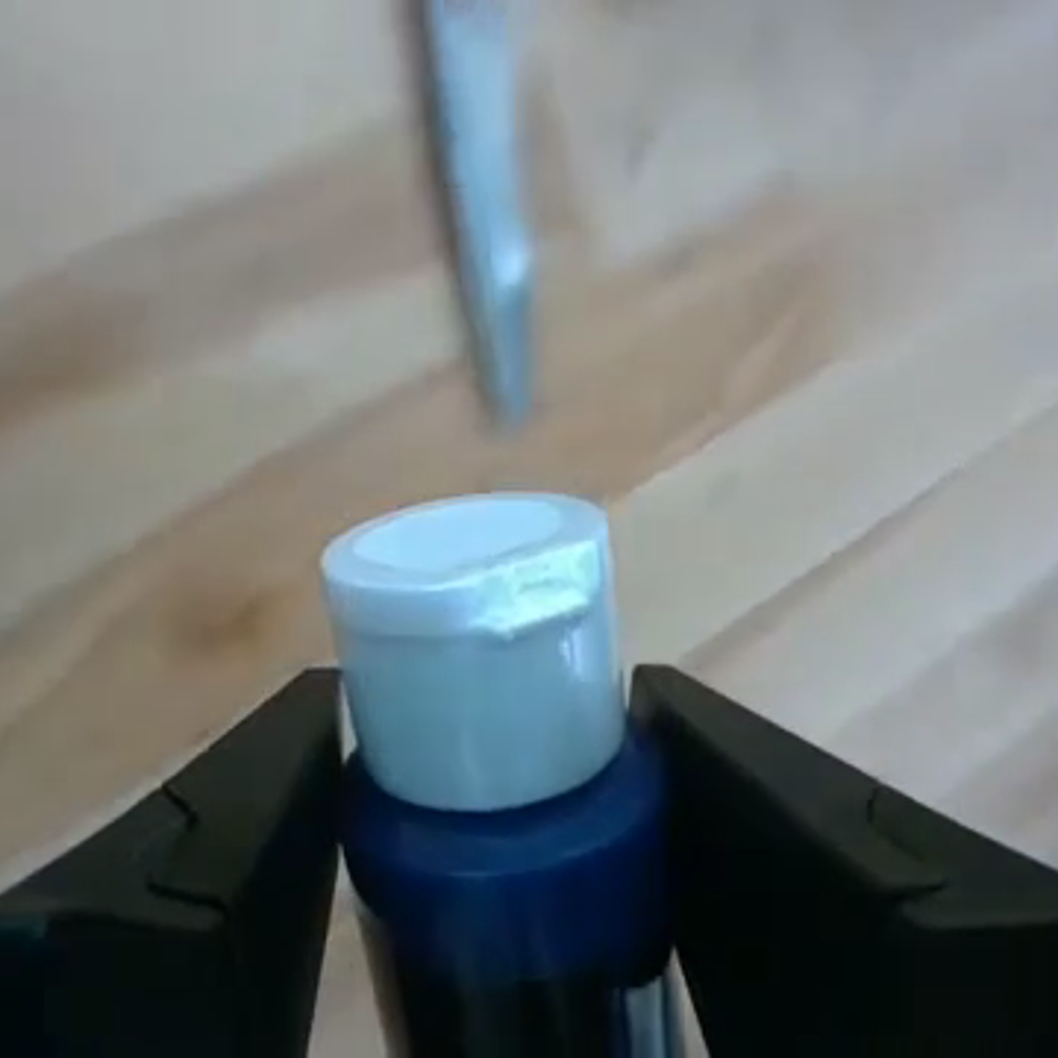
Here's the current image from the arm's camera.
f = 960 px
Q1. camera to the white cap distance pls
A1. About 7.7 cm from the camera.

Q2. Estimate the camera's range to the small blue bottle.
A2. Approximately 7.9 cm.

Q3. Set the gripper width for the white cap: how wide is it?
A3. I'd put it at 2.4 cm.

